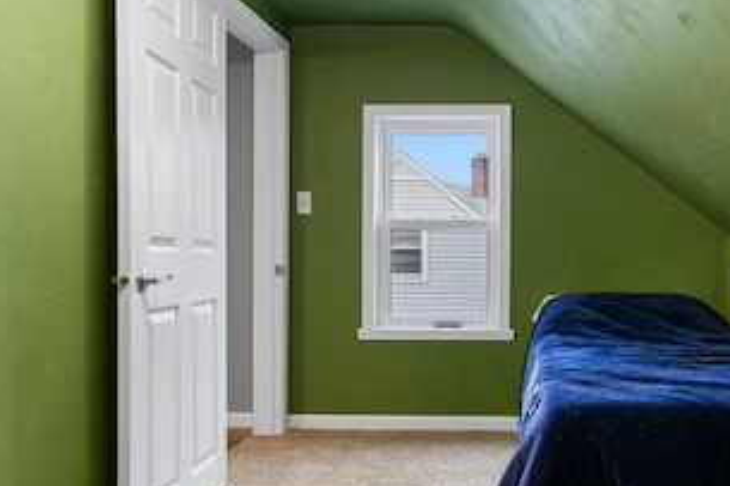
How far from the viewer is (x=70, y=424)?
6.91 feet

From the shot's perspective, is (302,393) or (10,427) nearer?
(10,427)

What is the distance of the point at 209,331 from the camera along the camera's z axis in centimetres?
264

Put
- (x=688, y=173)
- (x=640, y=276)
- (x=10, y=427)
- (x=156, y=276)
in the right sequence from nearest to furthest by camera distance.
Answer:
1. (x=10, y=427)
2. (x=156, y=276)
3. (x=688, y=173)
4. (x=640, y=276)

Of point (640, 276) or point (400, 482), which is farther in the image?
point (640, 276)

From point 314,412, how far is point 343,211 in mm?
1041

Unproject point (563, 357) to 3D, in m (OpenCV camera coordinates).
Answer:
(0.65, 0.38, 2.19)

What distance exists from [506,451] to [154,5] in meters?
2.22

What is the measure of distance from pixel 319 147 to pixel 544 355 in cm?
184

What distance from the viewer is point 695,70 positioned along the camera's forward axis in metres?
1.74

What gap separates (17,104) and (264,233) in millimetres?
1762

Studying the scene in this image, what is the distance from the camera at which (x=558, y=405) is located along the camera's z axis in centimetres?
163

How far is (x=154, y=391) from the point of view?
7.40ft

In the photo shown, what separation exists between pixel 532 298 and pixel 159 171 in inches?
75.5

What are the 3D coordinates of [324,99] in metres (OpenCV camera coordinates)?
(-0.17, -0.73, 3.71)

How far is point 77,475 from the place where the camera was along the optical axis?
6.98 ft

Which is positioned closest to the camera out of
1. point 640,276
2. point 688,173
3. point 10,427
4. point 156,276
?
point 10,427

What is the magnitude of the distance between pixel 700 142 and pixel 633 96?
11.2 inches

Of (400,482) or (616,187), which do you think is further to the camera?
(616,187)

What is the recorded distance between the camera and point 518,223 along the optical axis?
3.48m

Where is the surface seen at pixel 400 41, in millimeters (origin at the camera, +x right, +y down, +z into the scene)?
(207, -1022, 3618)

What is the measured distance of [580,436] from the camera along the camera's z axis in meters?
1.57

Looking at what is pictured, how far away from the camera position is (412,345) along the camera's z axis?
3.59 m
